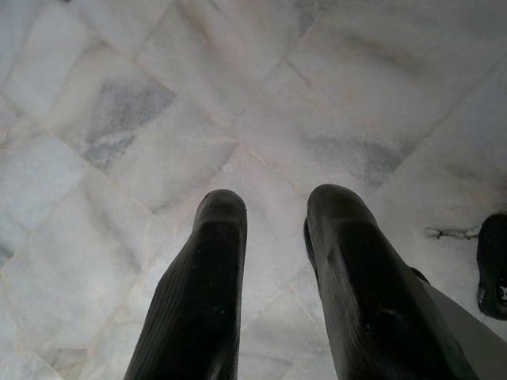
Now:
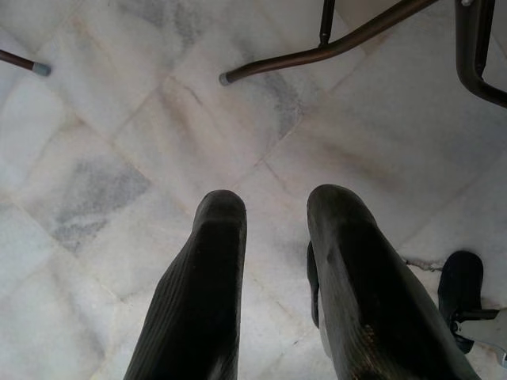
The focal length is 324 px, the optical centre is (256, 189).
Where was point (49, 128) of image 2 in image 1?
[73, 53]
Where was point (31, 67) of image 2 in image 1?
out of view
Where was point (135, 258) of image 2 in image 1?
[164, 170]
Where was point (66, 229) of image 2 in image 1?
[96, 148]
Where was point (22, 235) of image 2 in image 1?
[54, 159]
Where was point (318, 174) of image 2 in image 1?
[341, 67]
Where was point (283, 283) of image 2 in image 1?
[315, 179]
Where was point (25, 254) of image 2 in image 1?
[59, 178]
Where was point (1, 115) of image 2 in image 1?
[27, 45]
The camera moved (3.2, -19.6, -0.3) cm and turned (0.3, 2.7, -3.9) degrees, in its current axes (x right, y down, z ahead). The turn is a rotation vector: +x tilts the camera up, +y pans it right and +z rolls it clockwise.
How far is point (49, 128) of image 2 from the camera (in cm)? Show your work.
Same point in image 1: (73, 53)
Lens distortion: small
With the camera's turn undone = (73, 53) rotated by (-0.3, -2.7, 3.9) degrees = (63, 38)
Shift in y = 38 - 128 = -90 px
Pixels from centre = 38 - 189 = -151 px
Depth = (focal length * move down - pixels from centre * move ahead) / shift = (324 * (-19.6) - (-151) * (-0.3)) / (-90) = (-6350.4 - 45.3) / (-90) = -6395.7 / (-90) = 71.1 cm
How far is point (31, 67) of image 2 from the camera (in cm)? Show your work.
Same point in image 1: out of view, so can't triangulate
Depth: about 67.6 cm
